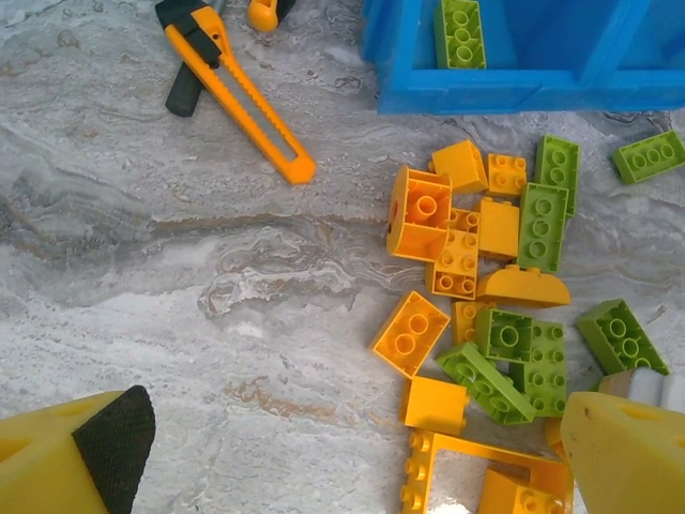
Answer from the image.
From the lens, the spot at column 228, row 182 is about 294 millimetres away.
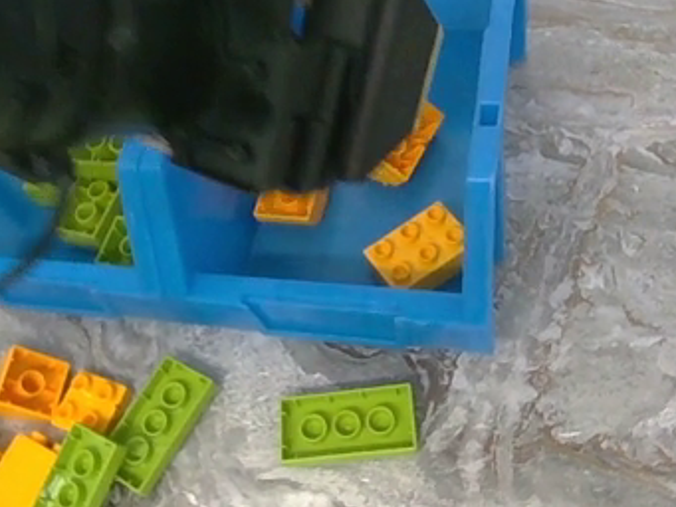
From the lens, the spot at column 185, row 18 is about 189 millimetres away.
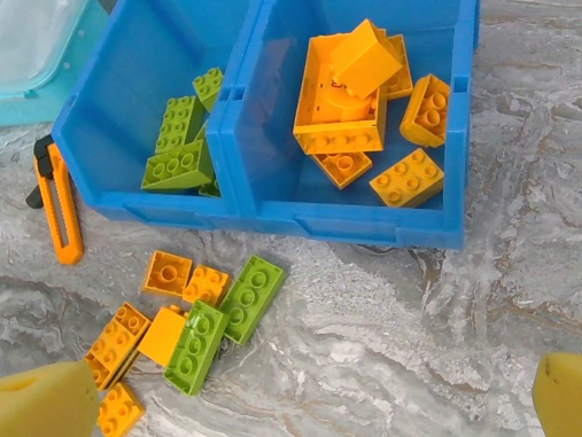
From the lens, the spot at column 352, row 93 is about 342 millimetres away.
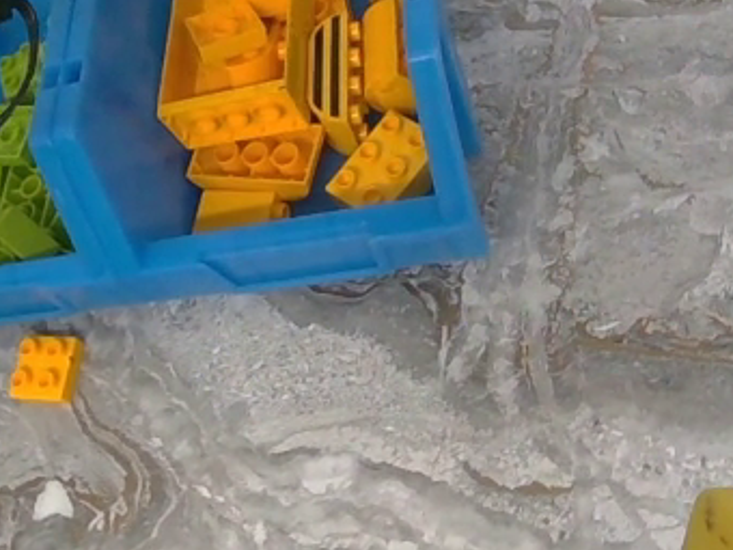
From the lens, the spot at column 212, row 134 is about 386 millimetres away.
